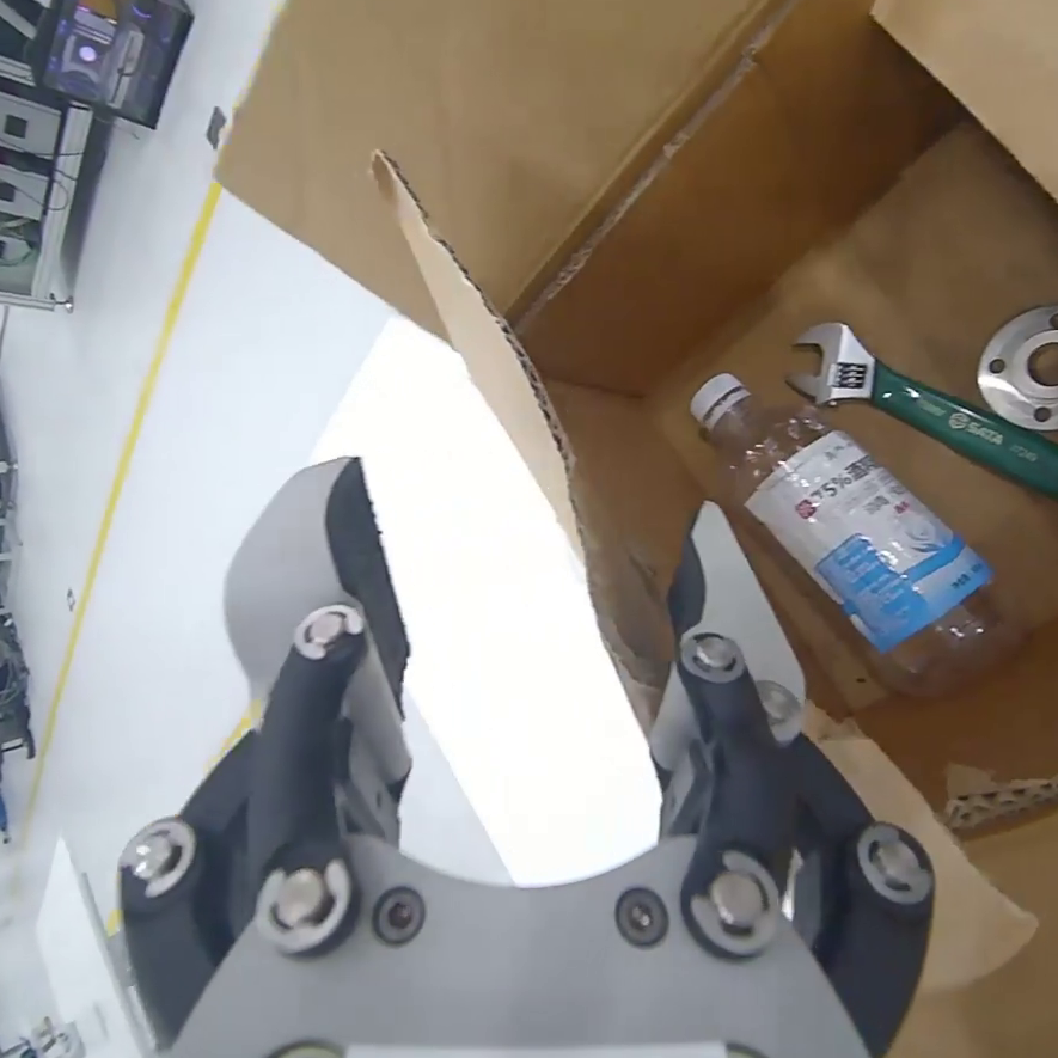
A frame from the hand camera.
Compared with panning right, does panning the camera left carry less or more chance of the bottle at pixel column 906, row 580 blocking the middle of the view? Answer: less
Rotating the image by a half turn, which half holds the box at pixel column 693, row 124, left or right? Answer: left
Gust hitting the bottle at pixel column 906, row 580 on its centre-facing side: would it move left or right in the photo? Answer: right
